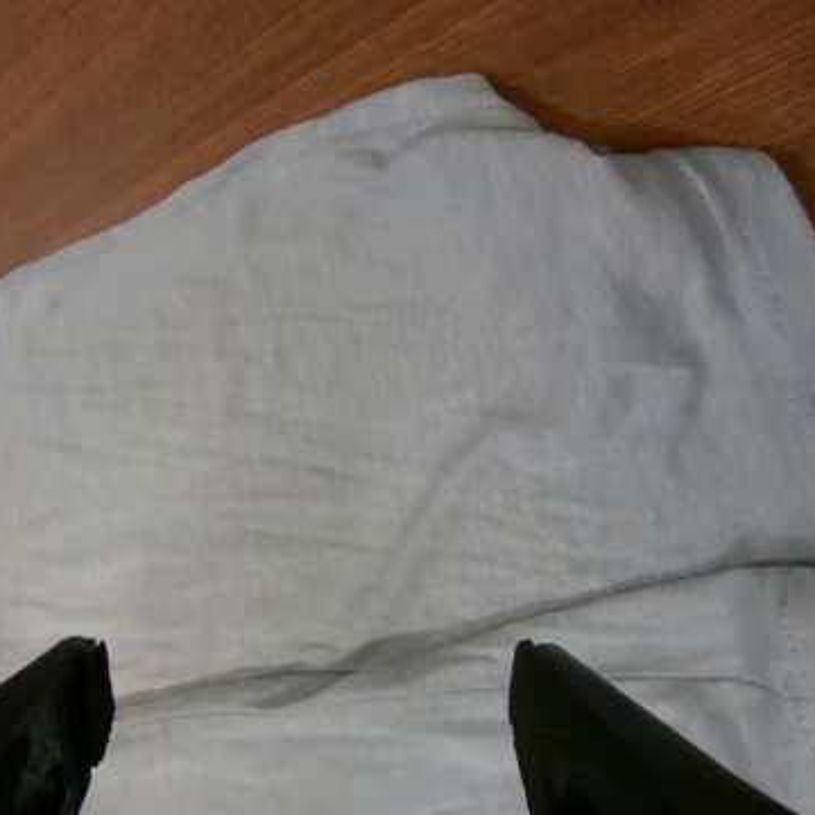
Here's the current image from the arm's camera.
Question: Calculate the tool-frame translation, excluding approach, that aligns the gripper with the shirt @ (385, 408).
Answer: right: 2.6 cm and down: 4.0 cm

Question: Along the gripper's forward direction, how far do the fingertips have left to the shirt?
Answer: approx. 17.0 cm

